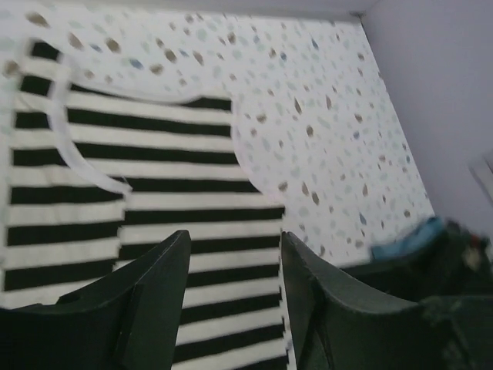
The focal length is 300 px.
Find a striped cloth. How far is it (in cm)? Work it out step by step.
Pixel: (170, 150)
Endpoints: (10, 200), (282, 216)
Span in the image = sqrt((282 - 10)^2 + (216 - 200)^2) = 272 px
Actual span ≈ 31.0 cm
Distance from the camera = focal length * actual span / span in the image = 300 * 31.0 / 272 = 34.2 cm
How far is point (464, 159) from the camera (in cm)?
58.0
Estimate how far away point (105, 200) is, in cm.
32.3
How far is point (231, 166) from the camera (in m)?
0.407
